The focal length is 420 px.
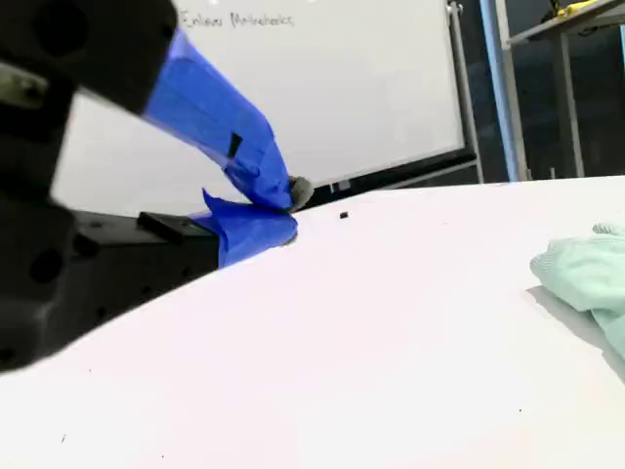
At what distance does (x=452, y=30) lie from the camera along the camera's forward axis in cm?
159.1

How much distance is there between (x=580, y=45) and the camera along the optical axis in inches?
77.78

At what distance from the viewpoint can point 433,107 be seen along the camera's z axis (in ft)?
5.18

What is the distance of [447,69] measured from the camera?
62.57 inches

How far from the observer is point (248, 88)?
126.3 cm

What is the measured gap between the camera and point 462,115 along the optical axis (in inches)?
64.33

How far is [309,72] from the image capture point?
53.09 inches

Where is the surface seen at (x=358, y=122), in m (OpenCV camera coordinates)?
(0.084, -0.392, 1.444)

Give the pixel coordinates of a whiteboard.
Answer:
(321, 87)

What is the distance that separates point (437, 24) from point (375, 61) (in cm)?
30.7

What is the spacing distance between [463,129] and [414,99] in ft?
0.83

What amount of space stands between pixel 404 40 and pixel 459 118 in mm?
377

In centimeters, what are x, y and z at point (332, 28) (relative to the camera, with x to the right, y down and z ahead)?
(-0.6, -70.3, 137.9)

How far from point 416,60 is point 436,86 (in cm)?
12.8

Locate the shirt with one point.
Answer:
(587,275)

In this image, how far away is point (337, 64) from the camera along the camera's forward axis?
1.39 meters
